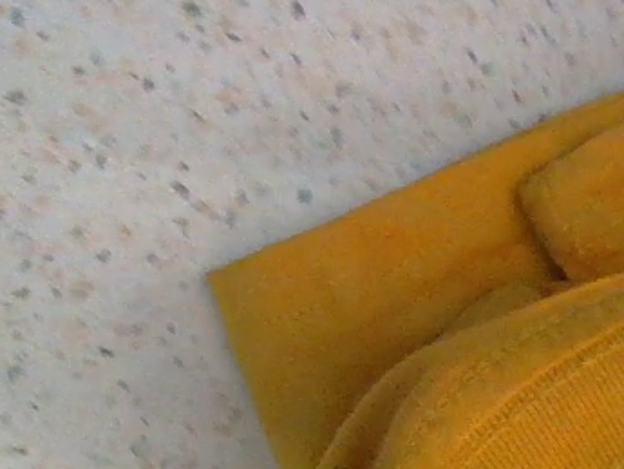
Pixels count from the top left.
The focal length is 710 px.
what is distance of the spot at pixel (64, 160) to the camera
I need it in m. 0.147 m
I'd like the distance from the camera to the spot at pixel (58, 258). I need it in m. 0.144 m
Work out how far the spot at pixel (398, 225) is from the camera's viewpoint. I need it in m. 0.153 m
how far is it the spot at pixel (58, 258) to the spot at pixel (64, 160)
I need it in m. 0.019 m
From this vantage point, how far off is the spot at pixel (342, 325) (m)? 0.148 m
Let me know the depth of the spot at pixel (344, 191). I need it in m. 0.155 m
